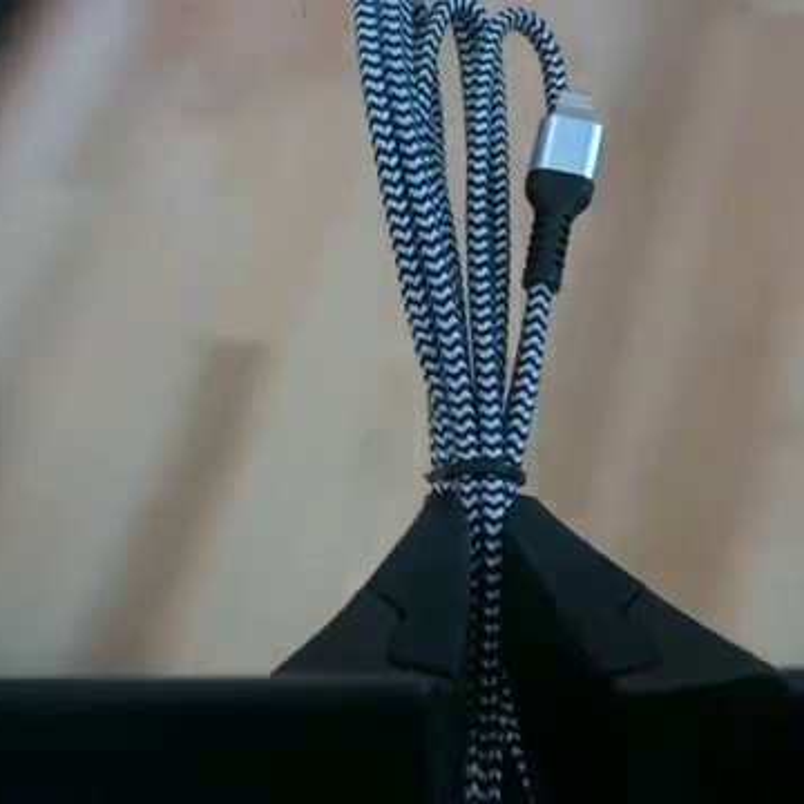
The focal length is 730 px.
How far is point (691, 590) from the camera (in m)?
0.218
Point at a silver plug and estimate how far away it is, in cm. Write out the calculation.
Position in the image: (561, 152)
Opposite edges: (542, 128), (601, 140)
Span in the image = √((601 − 542)² + (140 − 128)²) = 60 px
Physical span ≈ 1.0 cm
Distance = focal length × physical span / span in the image = 730 × 1.0 / 60 = 12.2 cm
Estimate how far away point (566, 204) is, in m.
0.117
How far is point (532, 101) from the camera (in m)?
0.285
